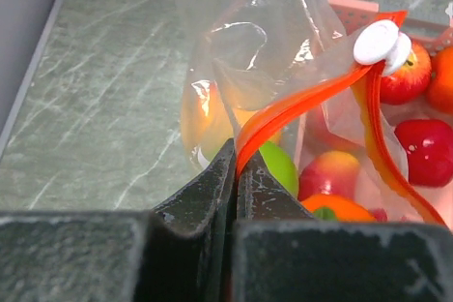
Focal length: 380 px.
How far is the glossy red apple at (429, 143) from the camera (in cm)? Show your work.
True span ≈ 7.1 cm
Edges: (423, 119), (442, 186)
Span in the image = √((442 − 423)² + (186 − 119)²) = 70 px
Distance from the camera = focal length × true span / span in the image = 380 × 7.1 / 70 = 38.5 cm
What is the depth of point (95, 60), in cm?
46.2
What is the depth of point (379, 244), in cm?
3.5
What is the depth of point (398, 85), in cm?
40.3
